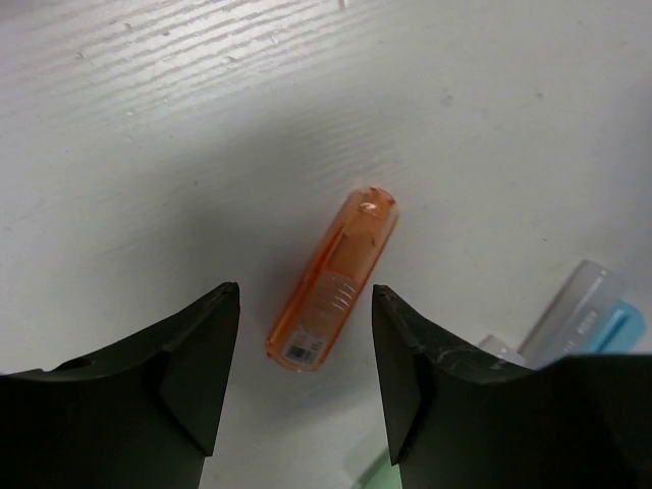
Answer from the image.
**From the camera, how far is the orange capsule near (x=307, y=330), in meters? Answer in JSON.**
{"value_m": 0.166}

